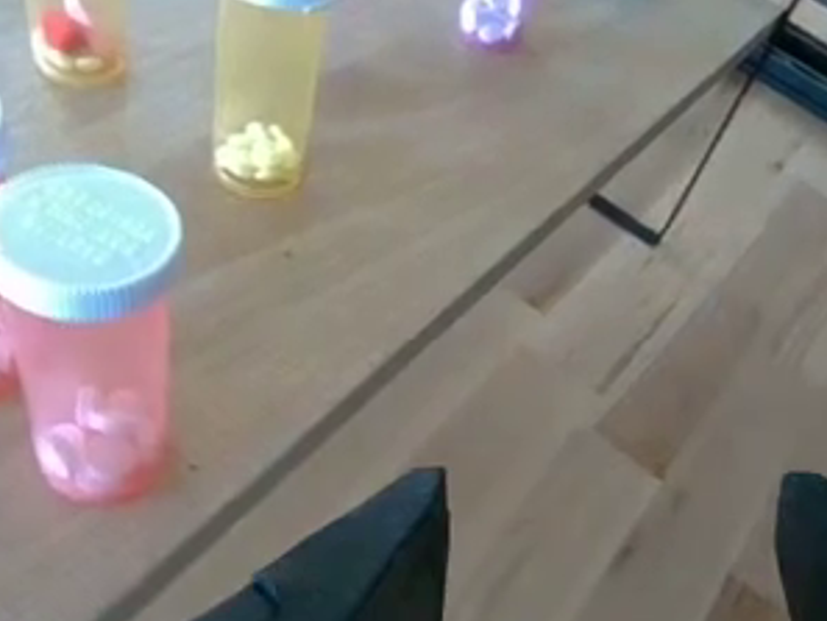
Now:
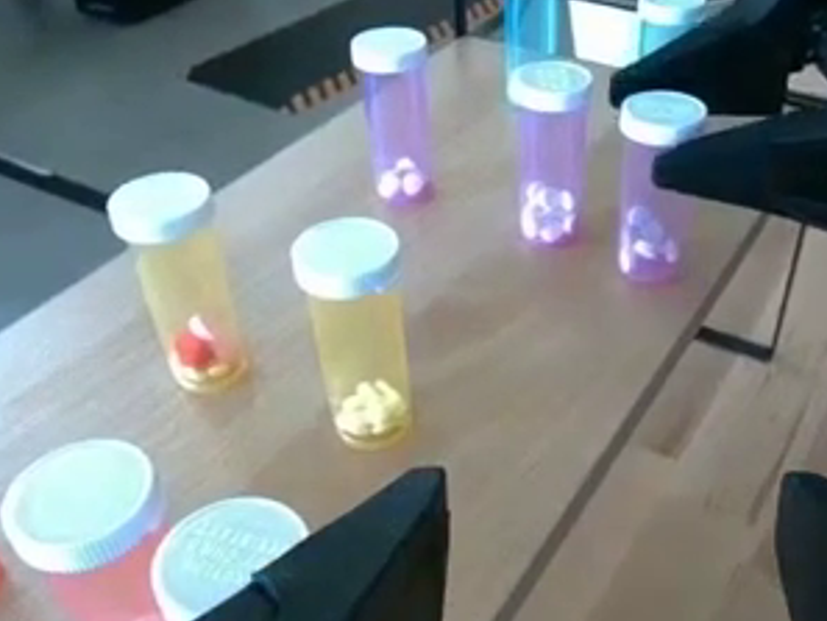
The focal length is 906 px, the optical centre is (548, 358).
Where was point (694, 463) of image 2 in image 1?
[559, 324]
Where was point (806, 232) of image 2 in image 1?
[722, 137]
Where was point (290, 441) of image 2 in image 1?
[161, 162]
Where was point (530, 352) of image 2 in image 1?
[441, 145]
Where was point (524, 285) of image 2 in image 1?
[450, 77]
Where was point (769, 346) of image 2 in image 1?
[658, 233]
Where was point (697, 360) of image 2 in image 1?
[584, 224]
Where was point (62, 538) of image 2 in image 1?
out of view
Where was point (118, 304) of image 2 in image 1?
out of view
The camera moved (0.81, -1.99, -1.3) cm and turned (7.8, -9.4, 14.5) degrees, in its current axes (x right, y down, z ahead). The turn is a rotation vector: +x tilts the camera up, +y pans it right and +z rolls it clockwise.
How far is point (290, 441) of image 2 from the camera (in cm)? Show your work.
In image 1: (161, 162)
Lens distortion: small
Corrected for the turn = (161, 162) rotated by (-7.8, 9.4, -14.5) degrees = (311, 372)
Parallax in y = 372 − 441 = -69 px
Pixels from centre = 372 − 358 = 14 px
Depth = (focal length × move down − pixels from centre × move ahead) / parallax = (906 × (-1.99) − 14 × (-1.3)) / (-69) = (-1802.94 − (-18.2)) / (-69) = -1784.74 / (-69) = 25.9 cm
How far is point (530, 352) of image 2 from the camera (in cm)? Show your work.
In image 1: (441, 145)
Lens distortion: small
Corrected for the turn = (441, 145) rotated by (-7.8, 9.4, -14.5) degrees = (556, 286)
Parallax in y = 286 − 352 = -66 px
Pixels from centre = 286 − 358 = -72 px
Depth = (focal length × move down − pixels from centre × move ahead) / parallax = (906 × (-1.99) − (-72) × (-1.3)) / (-66) = (-1802.94 − 93.6) / (-66) = -1896.54 / (-66) = 28.7 cm
